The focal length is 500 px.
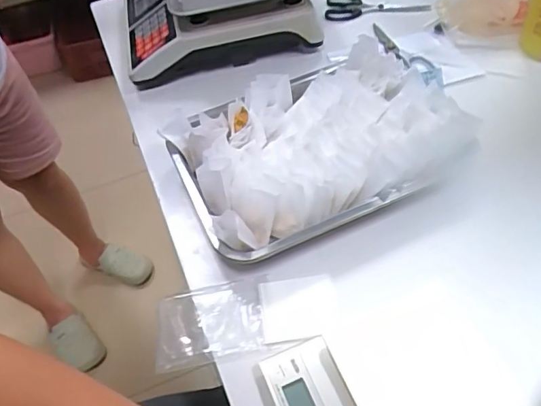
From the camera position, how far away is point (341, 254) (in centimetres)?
57.7

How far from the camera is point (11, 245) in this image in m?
1.267

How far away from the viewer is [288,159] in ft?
1.923

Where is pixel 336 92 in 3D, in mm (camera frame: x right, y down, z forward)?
(91, -150, 677)

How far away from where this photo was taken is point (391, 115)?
629 millimetres

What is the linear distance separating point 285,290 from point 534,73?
19.95 inches

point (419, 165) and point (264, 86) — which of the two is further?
point (264, 86)

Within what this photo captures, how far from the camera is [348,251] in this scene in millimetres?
577

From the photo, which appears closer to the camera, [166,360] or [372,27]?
[166,360]

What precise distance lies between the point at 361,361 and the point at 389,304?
6.9 centimetres

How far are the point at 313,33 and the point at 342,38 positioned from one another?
5.3cm

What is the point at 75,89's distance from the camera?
2.510m

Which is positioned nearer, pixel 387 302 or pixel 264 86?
pixel 387 302

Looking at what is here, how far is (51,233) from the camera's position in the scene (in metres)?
1.619

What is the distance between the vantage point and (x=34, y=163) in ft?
3.909

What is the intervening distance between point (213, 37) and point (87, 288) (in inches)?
46.22

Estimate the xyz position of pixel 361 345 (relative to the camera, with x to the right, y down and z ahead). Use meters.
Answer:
(0.094, 0.147, 0.516)

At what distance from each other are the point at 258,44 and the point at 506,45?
395 millimetres

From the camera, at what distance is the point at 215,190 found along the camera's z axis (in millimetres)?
590

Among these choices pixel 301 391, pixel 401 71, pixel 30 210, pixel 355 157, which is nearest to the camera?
pixel 301 391

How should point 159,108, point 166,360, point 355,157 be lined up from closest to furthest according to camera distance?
point 166,360 < point 355,157 < point 159,108

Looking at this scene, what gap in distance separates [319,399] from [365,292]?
126mm

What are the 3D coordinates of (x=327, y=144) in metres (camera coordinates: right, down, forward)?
(0.068, -0.070, 0.596)
